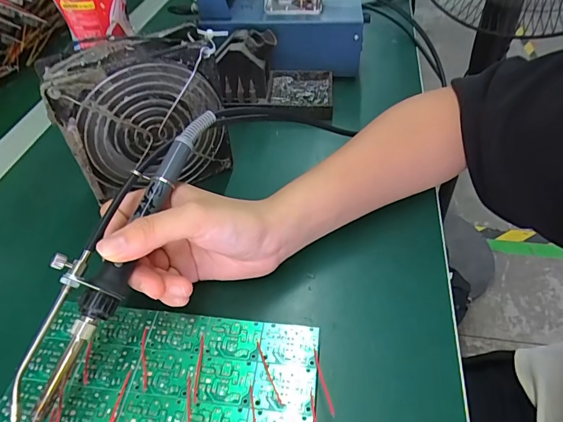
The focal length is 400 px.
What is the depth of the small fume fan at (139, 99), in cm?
32.2
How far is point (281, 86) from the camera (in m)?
0.391
